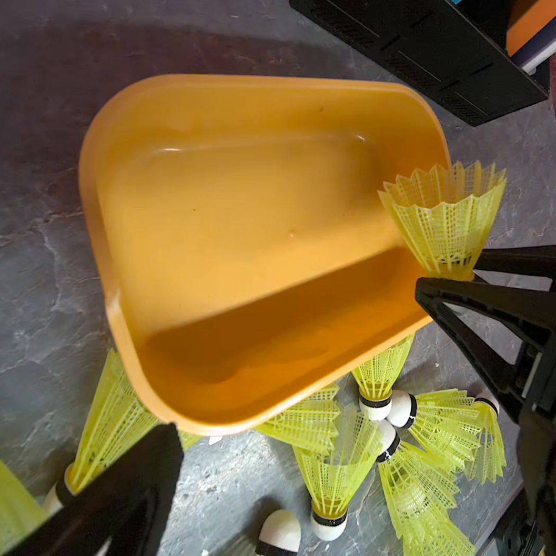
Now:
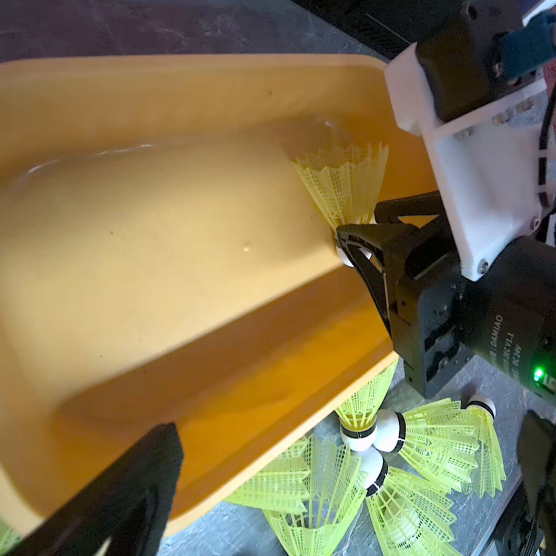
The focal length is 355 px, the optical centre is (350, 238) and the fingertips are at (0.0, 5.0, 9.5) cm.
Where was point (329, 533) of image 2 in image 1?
[350, 473]
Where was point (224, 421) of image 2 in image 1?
[270, 368]
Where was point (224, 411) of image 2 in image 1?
[270, 362]
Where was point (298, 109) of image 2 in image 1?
[340, 123]
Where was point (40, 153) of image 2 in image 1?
[156, 143]
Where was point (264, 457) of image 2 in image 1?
[302, 393]
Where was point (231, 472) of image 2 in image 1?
[276, 401]
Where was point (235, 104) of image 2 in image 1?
[294, 116]
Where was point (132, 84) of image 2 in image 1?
[231, 95]
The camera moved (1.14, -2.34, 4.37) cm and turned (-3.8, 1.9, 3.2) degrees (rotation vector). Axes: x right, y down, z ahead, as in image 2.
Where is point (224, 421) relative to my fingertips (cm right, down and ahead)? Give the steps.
In image 1: (270, 368)
Lens distortion: small
With the camera's turn undone = (270, 368) rotated by (3.8, -1.9, -3.2) degrees = (266, 347)
Shift in y = 347 − 421 = -74 px
Pixels from centre = 347 − 238 = 109 px
Depth = (focal length × move down − pixels from centre × move ahead) / shift = (355 × (-2.34) − 109 × 4.37) / (-74) = (-830.7 − 476.33) / (-74) = -1307.03 / (-74) = 17.7 cm
Right of the camera ≈ -6.3 cm
Down from the camera ≈ 8.5 cm
From the fingertips = (right, down, depth) − fingertips = (-6.3, 8.5, 17.7) − (0.0, 5.0, 9.5) = (-6.3, 3.5, 8.2) cm
Between the fingers? no
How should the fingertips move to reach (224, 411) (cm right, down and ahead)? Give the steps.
In image 1: (270, 362)
Lens distortion: small
With the camera's turn undone = (270, 362) rotated by (3.8, -1.9, -3.2) degrees = (266, 341)
Shift in y = 341 − 411 = -70 px
Pixels from centre = 341 − 238 = 103 px
Depth = (focal length × move down − pixels from centre × move ahead) / shift = (355 × (-2.34) − 103 × 4.37) / (-70) = (-830.7 − 450.11) / (-70) = -1280.81 / (-70) = 18.3 cm
Right of the camera ≈ -6.5 cm
Down from the camera ≈ 8.4 cm
From the fingertips = (right, down, depth) − fingertips = (-6.5, 8.4, 18.3) − (0.0, 5.0, 9.5) = (-6.5, 3.4, 8.8) cm
Between the fingers? no
